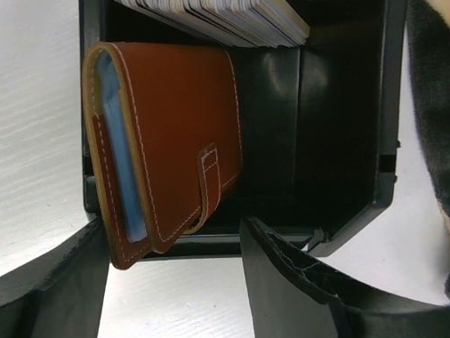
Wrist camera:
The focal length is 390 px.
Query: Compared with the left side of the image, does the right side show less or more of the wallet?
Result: Less
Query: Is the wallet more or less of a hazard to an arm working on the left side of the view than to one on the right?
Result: More
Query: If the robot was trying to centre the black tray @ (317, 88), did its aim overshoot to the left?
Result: Yes
